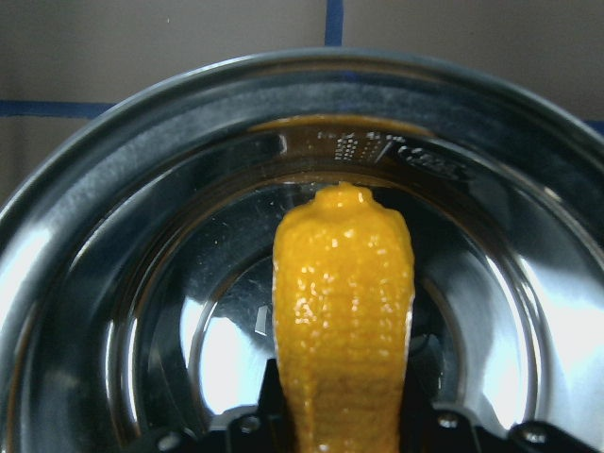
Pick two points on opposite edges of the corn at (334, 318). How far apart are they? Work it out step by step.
Actual span ≈ 4.2 cm
Opposite edges: (274, 318), (411, 318)
Span in pixels = 411 − 274 = 137 px
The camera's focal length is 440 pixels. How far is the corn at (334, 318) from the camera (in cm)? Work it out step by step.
Distance = focal length × actual span ÷ span in pixels = 440 × 4.2 ÷ 137 = 13.5 cm
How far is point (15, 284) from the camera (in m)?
0.136
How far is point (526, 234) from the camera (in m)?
0.163
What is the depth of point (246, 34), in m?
0.258
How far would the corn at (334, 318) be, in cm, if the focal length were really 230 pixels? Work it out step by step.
Distance = focal length × actual span ÷ span in pixels = 230 × 4.2 ÷ 137 = 7.1 cm
